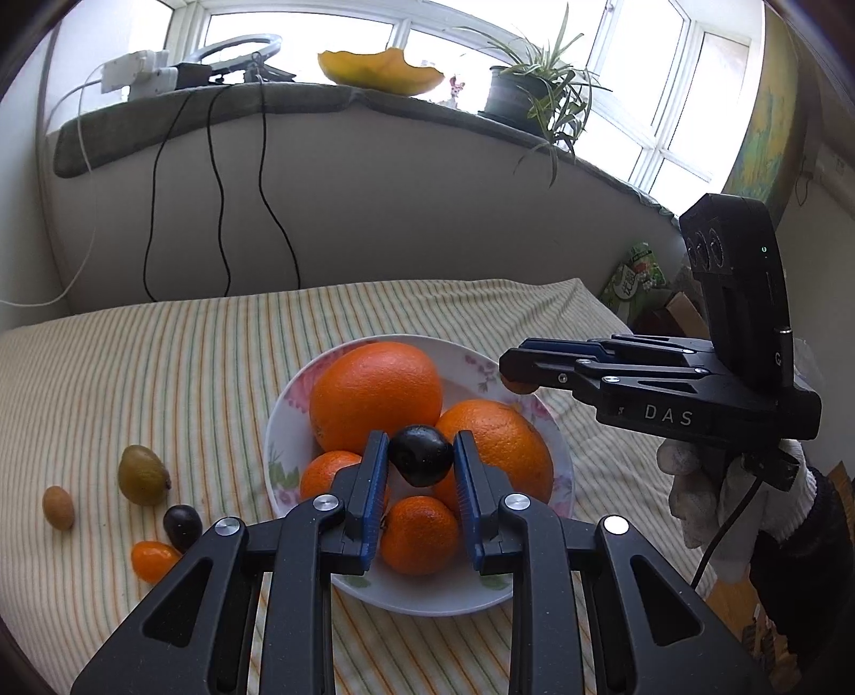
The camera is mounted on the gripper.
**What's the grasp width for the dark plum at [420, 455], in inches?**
0.8 inches

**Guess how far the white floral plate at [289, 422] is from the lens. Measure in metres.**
0.164 metres

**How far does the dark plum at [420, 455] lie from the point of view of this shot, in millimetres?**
111 millimetres

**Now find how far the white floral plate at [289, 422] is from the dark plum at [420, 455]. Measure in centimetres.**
8.9 centimetres

